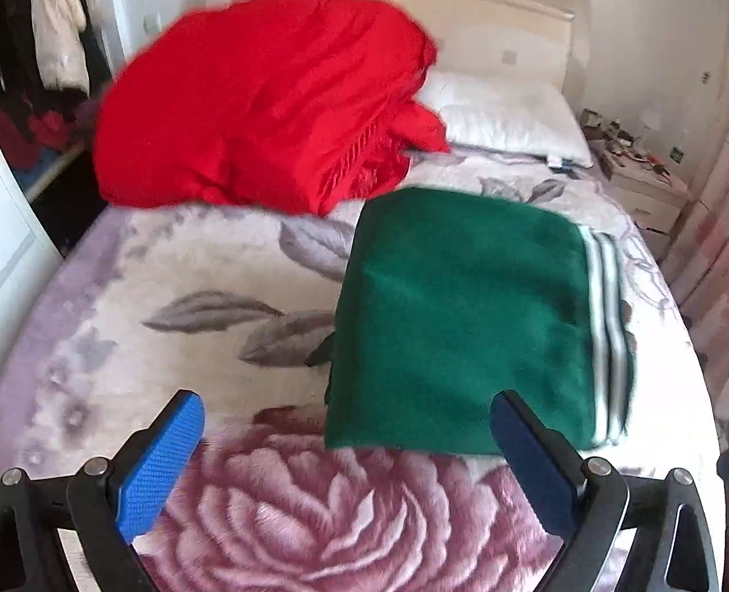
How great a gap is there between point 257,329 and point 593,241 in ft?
1.541

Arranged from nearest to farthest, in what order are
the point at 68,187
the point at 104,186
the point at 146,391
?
the point at 146,391 < the point at 104,186 < the point at 68,187

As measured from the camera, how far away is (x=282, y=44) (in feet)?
2.221

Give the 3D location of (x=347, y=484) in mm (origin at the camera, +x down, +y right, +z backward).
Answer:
(226, -18, -374)

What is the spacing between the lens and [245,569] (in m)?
0.289

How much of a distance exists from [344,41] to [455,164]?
1.390ft

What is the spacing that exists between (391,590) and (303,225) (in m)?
0.628

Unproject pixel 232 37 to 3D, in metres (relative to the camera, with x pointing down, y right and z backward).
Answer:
(-0.658, -0.326, -0.659)

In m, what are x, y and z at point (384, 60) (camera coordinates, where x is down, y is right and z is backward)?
(-0.586, 0.056, -0.728)

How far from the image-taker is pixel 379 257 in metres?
0.334

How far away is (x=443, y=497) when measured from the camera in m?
0.364

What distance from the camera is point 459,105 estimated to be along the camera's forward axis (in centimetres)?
87.9

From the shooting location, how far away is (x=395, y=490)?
1.220 feet

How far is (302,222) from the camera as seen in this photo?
67.9 centimetres

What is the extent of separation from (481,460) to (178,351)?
0.461 m

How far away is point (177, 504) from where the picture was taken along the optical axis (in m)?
0.329

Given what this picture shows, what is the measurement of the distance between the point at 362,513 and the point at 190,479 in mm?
217

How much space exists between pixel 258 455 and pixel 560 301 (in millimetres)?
386

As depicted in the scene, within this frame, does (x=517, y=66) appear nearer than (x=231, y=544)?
No

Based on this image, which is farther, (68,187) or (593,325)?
(68,187)

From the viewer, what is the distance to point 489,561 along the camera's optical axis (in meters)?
0.304

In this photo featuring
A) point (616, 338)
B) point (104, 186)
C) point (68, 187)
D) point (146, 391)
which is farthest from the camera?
point (68, 187)

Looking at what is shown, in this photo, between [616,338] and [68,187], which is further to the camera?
[68,187]
